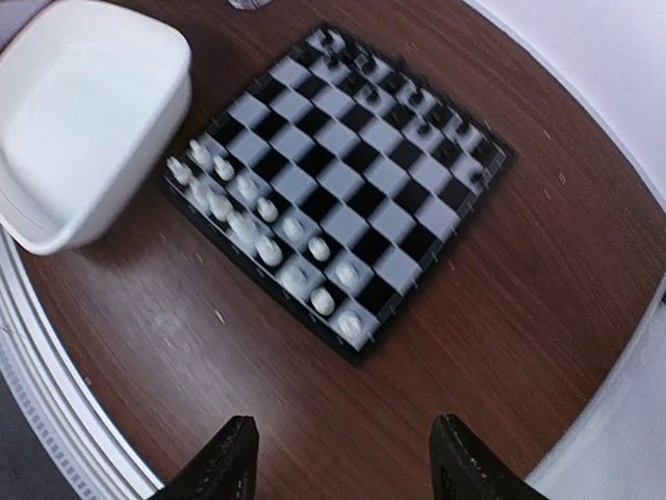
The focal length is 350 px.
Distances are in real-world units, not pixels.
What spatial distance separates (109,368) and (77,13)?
1.584 feet

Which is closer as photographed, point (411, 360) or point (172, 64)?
point (411, 360)

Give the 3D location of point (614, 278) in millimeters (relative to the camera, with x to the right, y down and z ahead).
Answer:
(339, 37, 341)

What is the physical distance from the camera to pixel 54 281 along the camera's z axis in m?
0.324

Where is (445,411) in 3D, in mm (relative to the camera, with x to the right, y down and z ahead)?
(107, 161, 313)

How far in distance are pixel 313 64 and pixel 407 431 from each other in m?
0.399

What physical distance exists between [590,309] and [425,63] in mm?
354

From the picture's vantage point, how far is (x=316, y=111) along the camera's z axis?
0.347 meters

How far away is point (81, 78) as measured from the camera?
0.371 meters

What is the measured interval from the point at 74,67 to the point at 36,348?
0.397 metres

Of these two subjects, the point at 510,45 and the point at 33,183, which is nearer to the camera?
the point at 33,183

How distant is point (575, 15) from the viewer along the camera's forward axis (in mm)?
310

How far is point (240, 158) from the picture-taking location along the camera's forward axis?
0.336 metres

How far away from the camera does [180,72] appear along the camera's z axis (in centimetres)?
28.6

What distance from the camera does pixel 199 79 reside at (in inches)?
14.63

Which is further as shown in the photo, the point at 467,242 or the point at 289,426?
the point at 467,242

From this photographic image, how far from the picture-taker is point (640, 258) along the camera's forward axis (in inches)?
13.65

